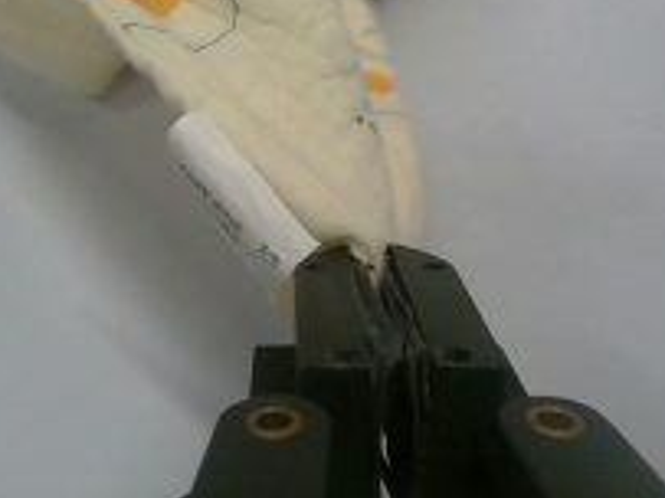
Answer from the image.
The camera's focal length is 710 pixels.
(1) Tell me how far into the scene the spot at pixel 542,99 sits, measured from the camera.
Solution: About 19.6 centimetres.
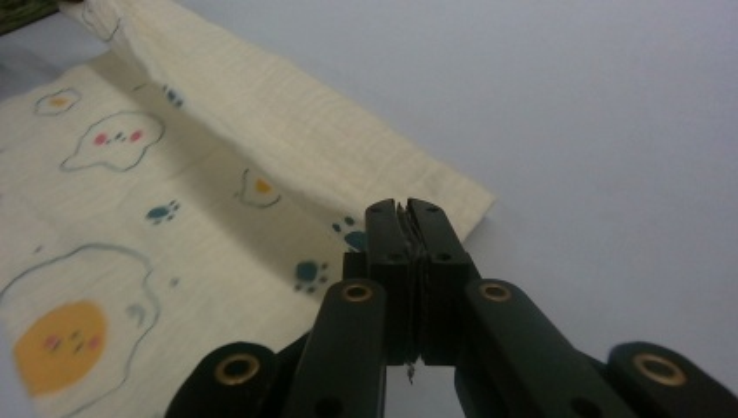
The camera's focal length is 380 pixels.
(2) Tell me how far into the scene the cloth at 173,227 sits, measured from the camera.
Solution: About 18.5 centimetres.
